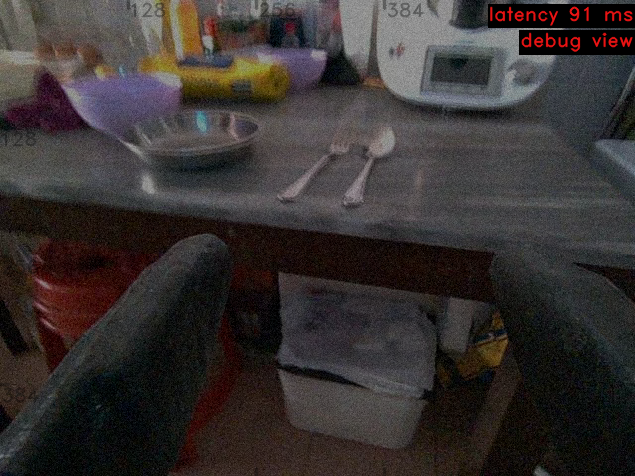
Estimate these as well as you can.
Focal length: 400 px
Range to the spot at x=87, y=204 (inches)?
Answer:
16 inches
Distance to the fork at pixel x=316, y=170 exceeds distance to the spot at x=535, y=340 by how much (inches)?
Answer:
14 inches
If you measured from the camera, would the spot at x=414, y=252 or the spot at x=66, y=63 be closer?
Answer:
the spot at x=414, y=252
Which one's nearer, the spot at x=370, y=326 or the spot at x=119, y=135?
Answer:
the spot at x=119, y=135
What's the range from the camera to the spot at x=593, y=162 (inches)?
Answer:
22 inches
